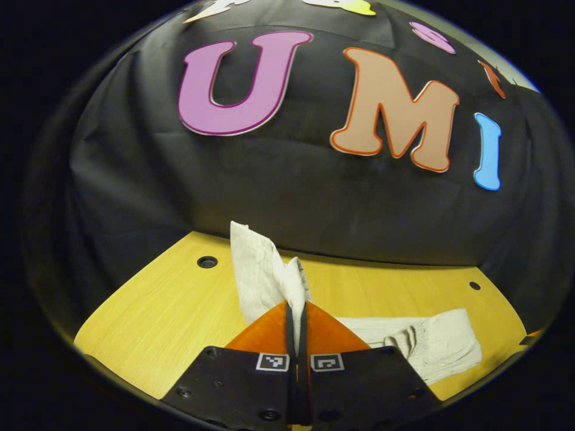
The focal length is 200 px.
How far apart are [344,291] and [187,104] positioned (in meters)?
0.614

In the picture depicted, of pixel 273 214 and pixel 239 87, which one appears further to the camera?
pixel 273 214

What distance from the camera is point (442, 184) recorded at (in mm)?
355

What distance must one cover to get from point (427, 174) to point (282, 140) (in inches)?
13.39

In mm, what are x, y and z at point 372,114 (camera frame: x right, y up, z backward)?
(165, 233, -307)

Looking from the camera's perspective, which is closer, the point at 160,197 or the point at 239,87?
the point at 239,87

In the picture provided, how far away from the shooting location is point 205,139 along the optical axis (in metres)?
0.377

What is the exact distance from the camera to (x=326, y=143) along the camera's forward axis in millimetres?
352

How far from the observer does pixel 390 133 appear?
0.322 metres

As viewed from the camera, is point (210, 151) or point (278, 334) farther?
point (210, 151)

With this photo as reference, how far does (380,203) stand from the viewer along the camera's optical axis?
40.6cm

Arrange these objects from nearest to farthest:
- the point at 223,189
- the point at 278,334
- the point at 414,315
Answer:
the point at 278,334
the point at 414,315
the point at 223,189

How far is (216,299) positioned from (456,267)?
0.773 metres

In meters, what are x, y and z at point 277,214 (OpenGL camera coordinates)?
(-0.025, 0.004, -0.462)

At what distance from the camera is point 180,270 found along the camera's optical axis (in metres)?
0.407

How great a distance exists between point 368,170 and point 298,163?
0.150m

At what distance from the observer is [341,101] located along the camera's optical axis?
0.303 metres

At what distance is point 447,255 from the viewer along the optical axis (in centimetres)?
45.6

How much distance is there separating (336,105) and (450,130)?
293 millimetres

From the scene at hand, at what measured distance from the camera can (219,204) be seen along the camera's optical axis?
0.474m

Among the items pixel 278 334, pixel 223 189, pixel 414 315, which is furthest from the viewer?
pixel 223 189

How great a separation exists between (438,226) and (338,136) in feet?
1.267

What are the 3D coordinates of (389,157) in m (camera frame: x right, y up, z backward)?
(0.213, 0.141, -0.349)
